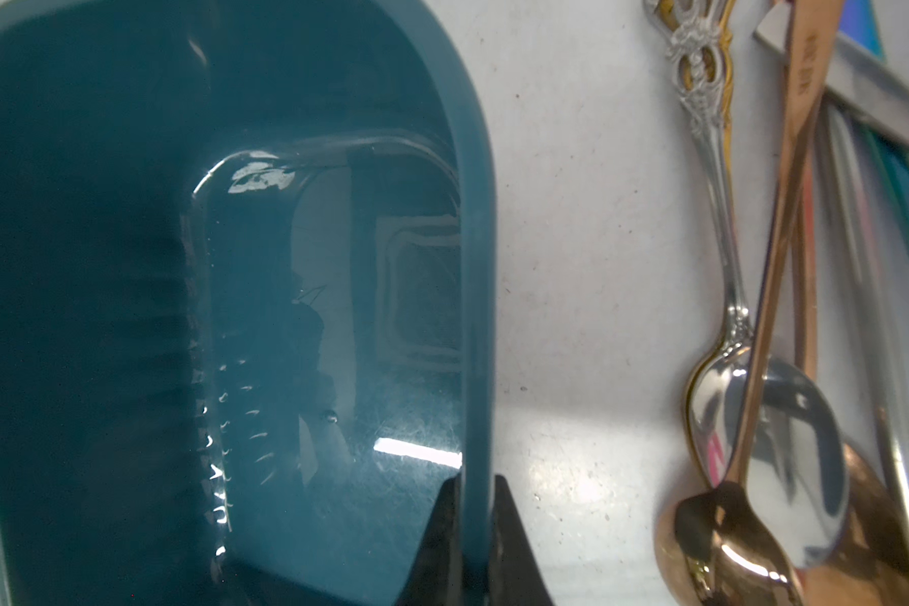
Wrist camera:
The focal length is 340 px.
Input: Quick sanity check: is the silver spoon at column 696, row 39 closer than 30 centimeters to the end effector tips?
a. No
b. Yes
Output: b.
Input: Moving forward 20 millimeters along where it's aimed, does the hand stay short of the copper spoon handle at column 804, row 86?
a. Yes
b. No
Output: a.
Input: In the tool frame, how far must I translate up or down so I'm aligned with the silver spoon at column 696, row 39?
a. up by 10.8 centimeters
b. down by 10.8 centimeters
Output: a.
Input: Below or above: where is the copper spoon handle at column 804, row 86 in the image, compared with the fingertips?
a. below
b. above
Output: b.
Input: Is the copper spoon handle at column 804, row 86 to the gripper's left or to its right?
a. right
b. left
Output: a.
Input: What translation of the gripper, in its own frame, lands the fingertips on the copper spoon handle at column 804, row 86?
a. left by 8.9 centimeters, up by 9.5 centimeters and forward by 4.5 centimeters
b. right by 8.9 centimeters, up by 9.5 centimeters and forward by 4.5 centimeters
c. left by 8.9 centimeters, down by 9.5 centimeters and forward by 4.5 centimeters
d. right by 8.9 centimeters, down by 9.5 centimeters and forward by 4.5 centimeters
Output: b.
